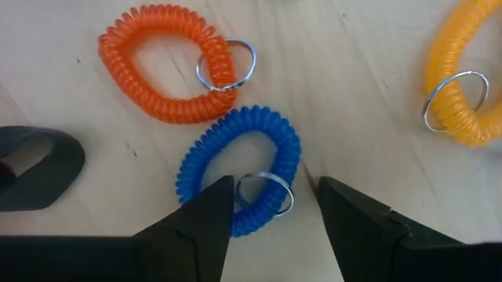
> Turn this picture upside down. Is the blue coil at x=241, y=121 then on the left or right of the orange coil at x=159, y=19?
left
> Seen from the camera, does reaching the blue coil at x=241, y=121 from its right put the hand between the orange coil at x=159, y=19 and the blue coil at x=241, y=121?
no
